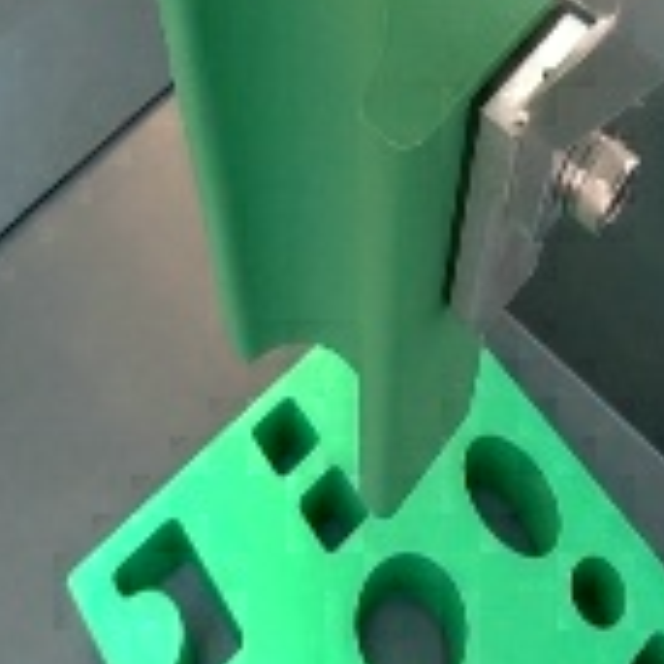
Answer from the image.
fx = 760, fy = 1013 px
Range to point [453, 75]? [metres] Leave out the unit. 0.109
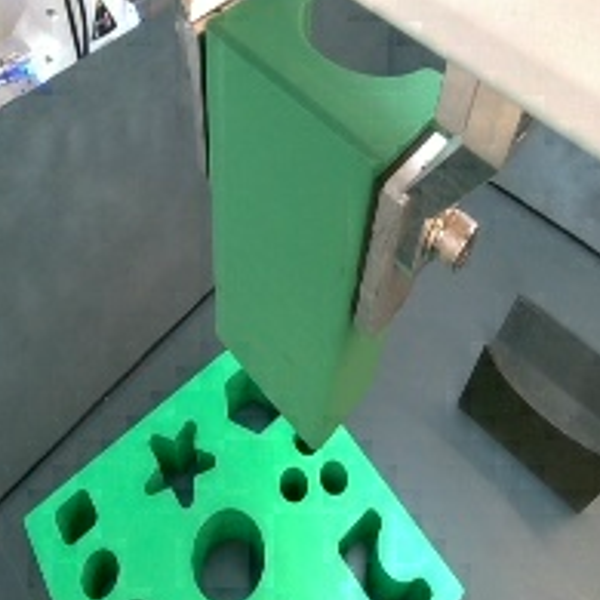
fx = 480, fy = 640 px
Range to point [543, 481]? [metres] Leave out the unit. 0.434
